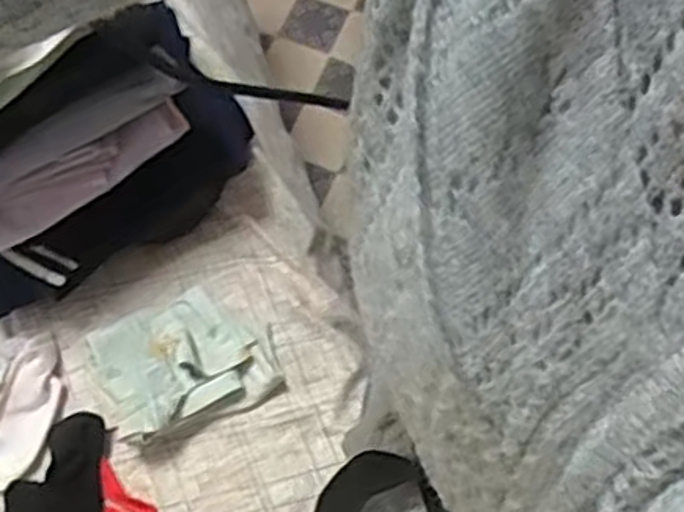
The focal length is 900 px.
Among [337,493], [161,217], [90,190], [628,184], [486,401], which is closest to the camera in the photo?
[628,184]

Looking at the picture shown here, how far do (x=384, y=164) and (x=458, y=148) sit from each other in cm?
4.0

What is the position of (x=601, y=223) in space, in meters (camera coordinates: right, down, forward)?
(0.051, -0.006, 0.182)

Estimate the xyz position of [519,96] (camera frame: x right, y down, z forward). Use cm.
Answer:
(3.4, -3.1, 17.7)

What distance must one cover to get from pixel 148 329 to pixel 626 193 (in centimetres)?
72.6

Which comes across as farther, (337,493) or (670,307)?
(337,493)

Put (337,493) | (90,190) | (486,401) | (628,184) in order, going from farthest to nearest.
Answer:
1. (90,190)
2. (337,493)
3. (486,401)
4. (628,184)

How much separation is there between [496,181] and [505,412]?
6.0 cm

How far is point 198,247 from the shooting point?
92.9 centimetres

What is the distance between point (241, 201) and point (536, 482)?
0.76 meters

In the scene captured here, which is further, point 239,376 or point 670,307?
point 239,376

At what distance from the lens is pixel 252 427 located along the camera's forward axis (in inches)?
34.07

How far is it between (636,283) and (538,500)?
72mm

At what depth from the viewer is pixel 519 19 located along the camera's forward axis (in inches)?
6.57

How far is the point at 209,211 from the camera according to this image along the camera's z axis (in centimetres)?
94.0

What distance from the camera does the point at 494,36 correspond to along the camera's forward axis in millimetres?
171

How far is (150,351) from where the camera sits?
2.768ft

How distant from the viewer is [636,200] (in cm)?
17.8

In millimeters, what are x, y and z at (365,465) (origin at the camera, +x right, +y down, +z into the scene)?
(10, 87, 376)

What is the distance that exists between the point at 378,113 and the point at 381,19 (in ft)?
0.08

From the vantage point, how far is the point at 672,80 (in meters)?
0.17

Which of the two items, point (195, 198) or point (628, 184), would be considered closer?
point (628, 184)

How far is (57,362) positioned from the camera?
33.67 inches
